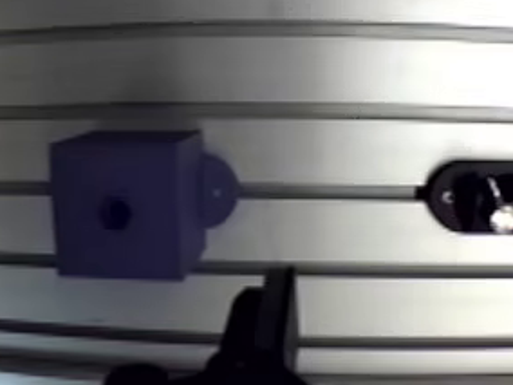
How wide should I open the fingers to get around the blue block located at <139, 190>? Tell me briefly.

The blue block located at <139, 190>: about 7.9 centimeters.

